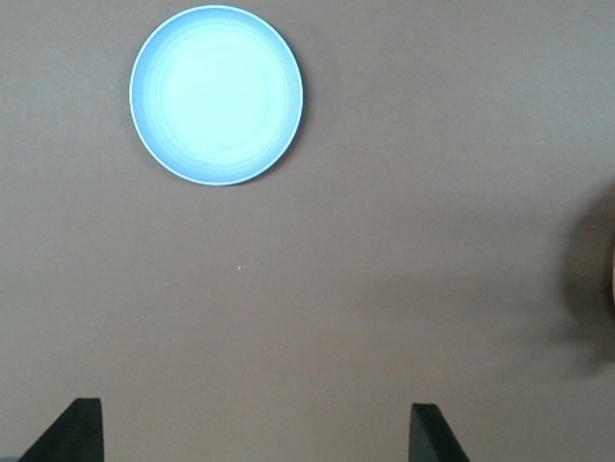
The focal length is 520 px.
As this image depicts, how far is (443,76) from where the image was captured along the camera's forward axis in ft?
1.987

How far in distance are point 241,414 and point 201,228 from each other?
252 mm

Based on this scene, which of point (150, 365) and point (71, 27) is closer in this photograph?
point (71, 27)

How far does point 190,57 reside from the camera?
59.9 cm

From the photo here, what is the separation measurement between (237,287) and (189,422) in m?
0.199

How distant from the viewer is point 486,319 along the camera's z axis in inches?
25.73

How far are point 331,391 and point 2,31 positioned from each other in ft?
1.962

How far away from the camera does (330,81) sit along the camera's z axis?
0.609 meters

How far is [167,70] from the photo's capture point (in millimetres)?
601

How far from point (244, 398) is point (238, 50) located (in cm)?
43.3

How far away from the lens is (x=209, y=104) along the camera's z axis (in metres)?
0.609

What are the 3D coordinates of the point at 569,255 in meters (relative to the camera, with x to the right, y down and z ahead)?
(0.317, 0.030, 0.638)

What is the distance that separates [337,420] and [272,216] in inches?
11.10

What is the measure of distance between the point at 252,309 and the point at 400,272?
19.0 centimetres

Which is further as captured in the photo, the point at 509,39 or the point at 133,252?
the point at 133,252

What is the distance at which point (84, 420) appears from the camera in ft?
0.441

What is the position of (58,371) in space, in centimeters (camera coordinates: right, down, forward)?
(-33.1, 18.6, 67.7)

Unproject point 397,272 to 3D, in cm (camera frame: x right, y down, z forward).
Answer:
(11.0, 5.2, 64.6)

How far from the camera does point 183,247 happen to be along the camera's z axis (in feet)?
2.117

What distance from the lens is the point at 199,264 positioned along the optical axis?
649 millimetres

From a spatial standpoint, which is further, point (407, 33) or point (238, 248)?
point (238, 248)
